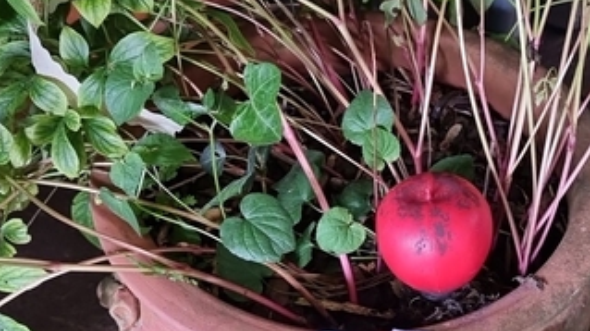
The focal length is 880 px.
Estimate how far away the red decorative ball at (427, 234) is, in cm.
72.3
